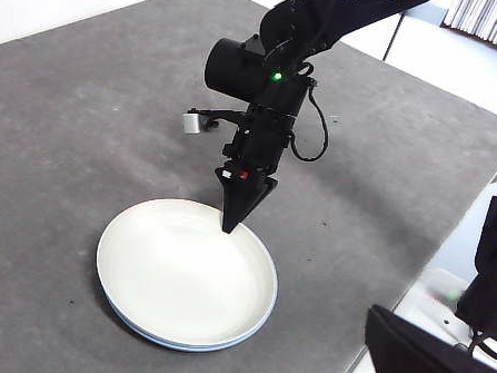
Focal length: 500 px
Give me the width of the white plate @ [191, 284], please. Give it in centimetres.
~19.8 cm
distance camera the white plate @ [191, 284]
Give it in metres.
~0.575 m
